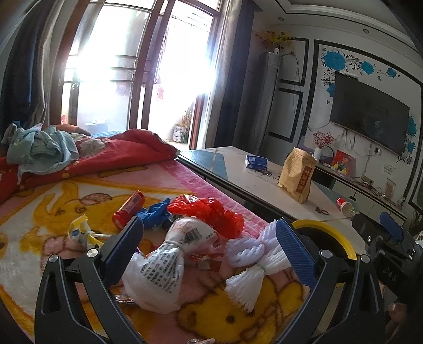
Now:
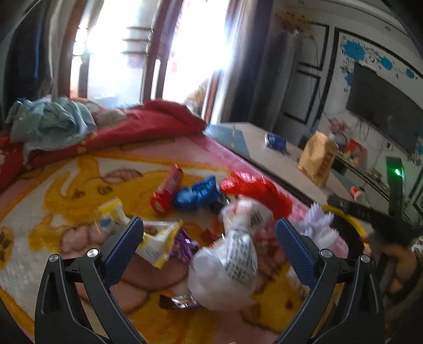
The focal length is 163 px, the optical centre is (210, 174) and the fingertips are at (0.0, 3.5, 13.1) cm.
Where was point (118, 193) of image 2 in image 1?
[90, 212]
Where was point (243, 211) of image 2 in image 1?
[177, 228]
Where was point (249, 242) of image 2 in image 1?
[174, 253]
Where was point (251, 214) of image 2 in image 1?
[185, 230]
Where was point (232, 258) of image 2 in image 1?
[150, 263]
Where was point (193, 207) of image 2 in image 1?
[146, 224]
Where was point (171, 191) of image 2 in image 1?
[128, 211]
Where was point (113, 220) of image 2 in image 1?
[80, 231]
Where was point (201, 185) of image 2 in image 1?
[155, 206]
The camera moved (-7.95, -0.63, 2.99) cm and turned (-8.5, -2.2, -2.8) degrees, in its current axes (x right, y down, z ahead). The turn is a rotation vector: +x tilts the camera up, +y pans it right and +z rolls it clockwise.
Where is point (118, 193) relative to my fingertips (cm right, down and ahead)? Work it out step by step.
Match in image 1: (90, 212)
Lens distortion: too large to triangulate
Estimated depth ≈ 24.8 cm
Right of the camera ≈ -16.0 cm
Down from the camera ≈ 3.3 cm
From the fingertips = (right, down, depth) - fingertips = (-16.0, 3.3, 24.8) - (0.0, 3.5, 13.1) = (-16.0, -0.2, 11.7) cm
Between the fingers? no
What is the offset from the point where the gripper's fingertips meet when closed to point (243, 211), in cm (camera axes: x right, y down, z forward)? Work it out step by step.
Match in image 1: (177, 228)
Lens distortion: too large to triangulate
Estimated depth ≈ 19.6 cm
Right of the camera ≈ 4.1 cm
Down from the camera ≈ 4.7 cm
From the fingertips = (right, down, depth) - fingertips = (4.1, 4.7, 19.6) - (0.0, 3.5, 13.1) = (4.1, 1.2, 6.5) cm
Between the fingers? no
